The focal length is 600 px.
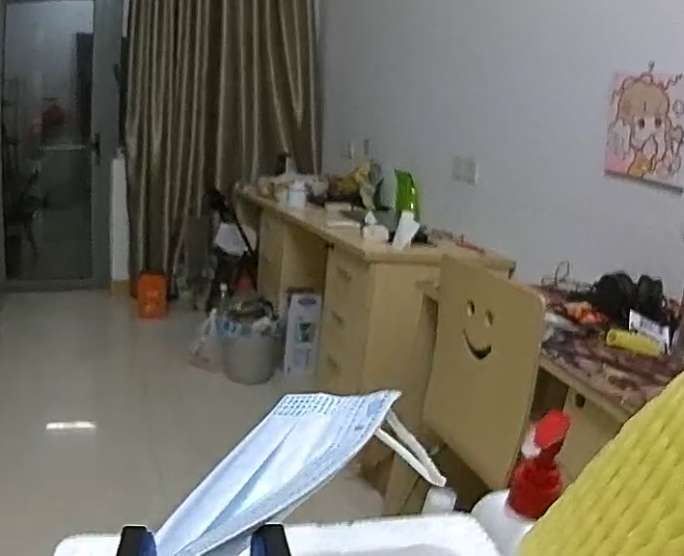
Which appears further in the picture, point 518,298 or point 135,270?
point 135,270

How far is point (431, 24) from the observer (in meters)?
2.475

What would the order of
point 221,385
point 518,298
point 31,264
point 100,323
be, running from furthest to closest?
point 31,264, point 100,323, point 221,385, point 518,298

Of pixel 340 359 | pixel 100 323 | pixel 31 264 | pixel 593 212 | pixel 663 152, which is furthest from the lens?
pixel 31 264

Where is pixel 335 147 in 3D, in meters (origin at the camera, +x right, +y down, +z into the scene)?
(-0.018, -0.786, 3.537)

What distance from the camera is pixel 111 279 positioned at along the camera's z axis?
141.99 inches

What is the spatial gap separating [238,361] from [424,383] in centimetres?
117.3

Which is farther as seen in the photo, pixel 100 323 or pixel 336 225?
pixel 100 323

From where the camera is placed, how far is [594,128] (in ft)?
5.399

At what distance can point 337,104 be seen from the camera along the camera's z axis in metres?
3.502

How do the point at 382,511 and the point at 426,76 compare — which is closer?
the point at 382,511

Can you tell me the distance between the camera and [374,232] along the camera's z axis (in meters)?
2.014

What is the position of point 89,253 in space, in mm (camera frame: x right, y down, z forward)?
(-1606, -193, 3591)

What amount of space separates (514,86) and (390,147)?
990mm

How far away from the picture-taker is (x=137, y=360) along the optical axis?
2600 millimetres

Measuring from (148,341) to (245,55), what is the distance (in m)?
1.891

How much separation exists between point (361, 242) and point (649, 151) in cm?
96.3

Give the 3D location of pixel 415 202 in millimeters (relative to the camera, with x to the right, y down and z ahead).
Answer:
(333, -340, 2639)

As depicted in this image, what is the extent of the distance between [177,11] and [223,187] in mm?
1164

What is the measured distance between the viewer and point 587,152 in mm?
1684

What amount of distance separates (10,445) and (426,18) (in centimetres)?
244.3

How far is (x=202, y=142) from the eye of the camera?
3515 millimetres

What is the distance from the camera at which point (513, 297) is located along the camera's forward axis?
3.634 feet
